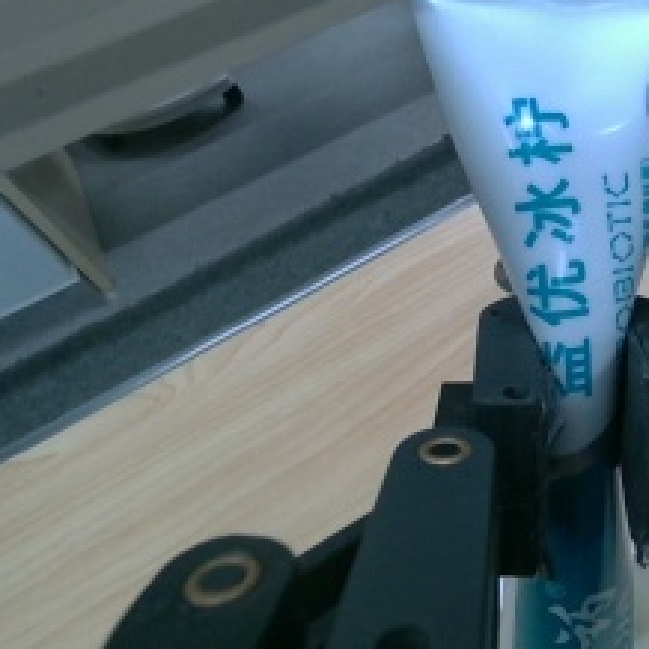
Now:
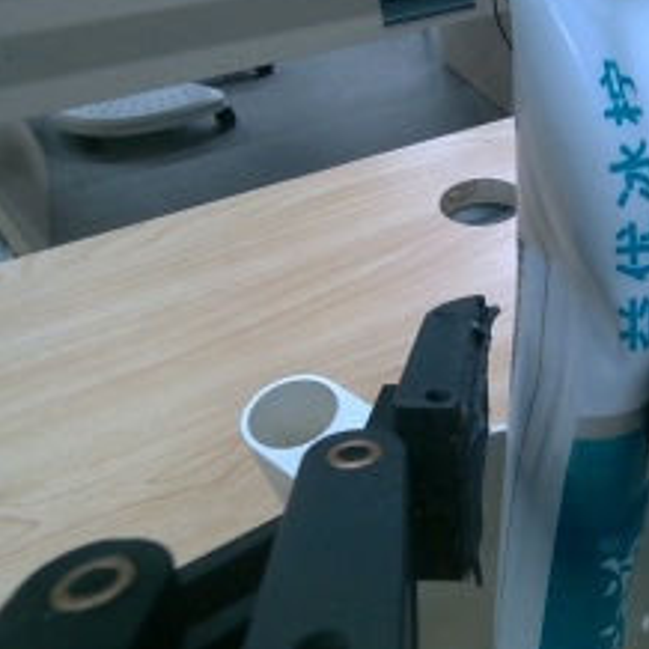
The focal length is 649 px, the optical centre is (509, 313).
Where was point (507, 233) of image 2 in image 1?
hidden
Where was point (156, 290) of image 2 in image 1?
[293, 386]
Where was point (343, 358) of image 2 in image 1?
hidden
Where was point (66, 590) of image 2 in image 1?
on the gripper
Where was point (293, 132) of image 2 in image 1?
[300, 101]
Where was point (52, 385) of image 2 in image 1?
[245, 479]
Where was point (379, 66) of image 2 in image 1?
[371, 15]
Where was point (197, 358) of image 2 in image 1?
[343, 445]
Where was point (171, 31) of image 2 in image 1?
[178, 38]
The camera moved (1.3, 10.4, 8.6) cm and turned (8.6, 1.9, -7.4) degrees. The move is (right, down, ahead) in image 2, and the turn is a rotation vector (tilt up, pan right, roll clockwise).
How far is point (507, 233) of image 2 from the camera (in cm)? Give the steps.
Same point in image 1: hidden, so can't triangulate
Estimated depth ≈ 35.3 cm
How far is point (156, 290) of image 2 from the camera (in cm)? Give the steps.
Same point in image 1: (293, 386)
Lens distortion: small
Without the rotation = (293, 386) rotated by (-8.6, -1.9, 7.4) degrees = (249, 457)
Disparity in y = 457 - 290 = 167 px
Pixels from centre = 457 - 313 = 144 px
Depth = (focal length * move down - pixels from centre * move ahead) / disparity = (649 * 10.4 - 144 * 8.6) / 167 = (6749.6 - 1238.4) / 167 = 5511.2 / 167 = 33.0 cm
